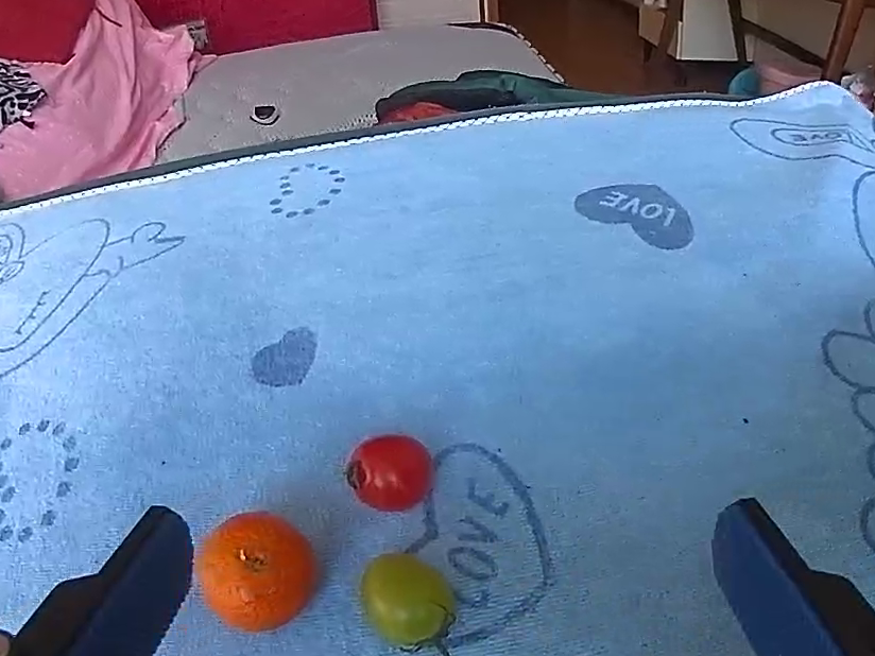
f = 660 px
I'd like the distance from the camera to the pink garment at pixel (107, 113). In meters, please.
around 1.296 meters
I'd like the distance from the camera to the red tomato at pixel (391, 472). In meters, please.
around 0.222 meters
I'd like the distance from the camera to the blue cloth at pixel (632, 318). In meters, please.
around 0.302 meters
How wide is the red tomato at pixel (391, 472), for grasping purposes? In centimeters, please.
around 3.1 centimeters
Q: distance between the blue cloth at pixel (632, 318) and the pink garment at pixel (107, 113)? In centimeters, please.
around 140.8 centimeters
